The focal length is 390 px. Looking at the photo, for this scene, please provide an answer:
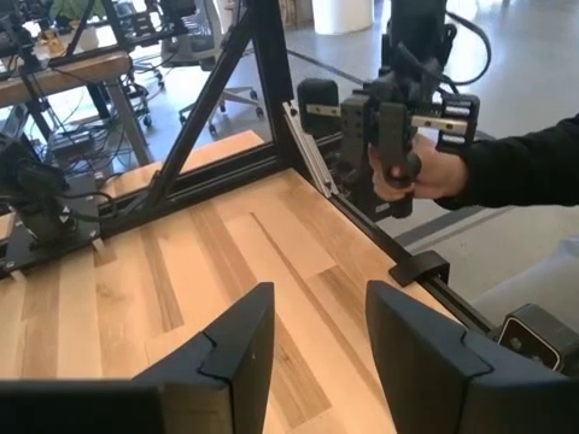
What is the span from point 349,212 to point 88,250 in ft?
1.19

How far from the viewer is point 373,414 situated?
304mm

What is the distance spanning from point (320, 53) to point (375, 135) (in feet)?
12.73

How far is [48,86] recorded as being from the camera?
151.0 cm

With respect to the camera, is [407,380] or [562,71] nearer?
[407,380]

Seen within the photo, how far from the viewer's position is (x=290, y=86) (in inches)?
21.82

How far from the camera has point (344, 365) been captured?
34.1cm

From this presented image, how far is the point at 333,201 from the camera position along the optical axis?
537 mm

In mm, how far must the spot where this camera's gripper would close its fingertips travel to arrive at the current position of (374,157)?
263

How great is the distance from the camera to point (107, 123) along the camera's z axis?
108.70 inches

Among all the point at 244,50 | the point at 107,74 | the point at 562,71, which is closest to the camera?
the point at 244,50

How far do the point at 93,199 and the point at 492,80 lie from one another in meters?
2.99

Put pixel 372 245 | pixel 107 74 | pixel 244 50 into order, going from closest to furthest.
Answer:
pixel 372 245 < pixel 244 50 < pixel 107 74

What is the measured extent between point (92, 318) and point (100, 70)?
4.742 ft

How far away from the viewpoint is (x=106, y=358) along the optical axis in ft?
1.27

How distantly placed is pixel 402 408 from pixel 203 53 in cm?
283.1

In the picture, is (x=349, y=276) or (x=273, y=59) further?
(x=273, y=59)

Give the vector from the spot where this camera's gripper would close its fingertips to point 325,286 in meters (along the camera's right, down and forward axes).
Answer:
(0.028, 0.054, 0.309)

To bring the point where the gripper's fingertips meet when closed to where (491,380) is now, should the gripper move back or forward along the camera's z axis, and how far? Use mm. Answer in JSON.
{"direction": "back", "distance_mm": 53}

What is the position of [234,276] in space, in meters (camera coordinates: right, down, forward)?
(-0.064, 0.069, 0.453)

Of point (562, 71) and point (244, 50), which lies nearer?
point (244, 50)

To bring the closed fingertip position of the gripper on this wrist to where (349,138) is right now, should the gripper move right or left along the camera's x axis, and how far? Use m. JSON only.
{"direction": "right", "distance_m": 0.041}

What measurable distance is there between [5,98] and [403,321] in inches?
72.75

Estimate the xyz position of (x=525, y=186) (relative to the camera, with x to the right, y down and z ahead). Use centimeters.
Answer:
(24.9, -3.2, 41.1)

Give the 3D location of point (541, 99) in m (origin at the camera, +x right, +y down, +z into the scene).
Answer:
(1.581, -0.739, 2.444)

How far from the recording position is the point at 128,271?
490 millimetres

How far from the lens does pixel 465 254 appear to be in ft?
5.05
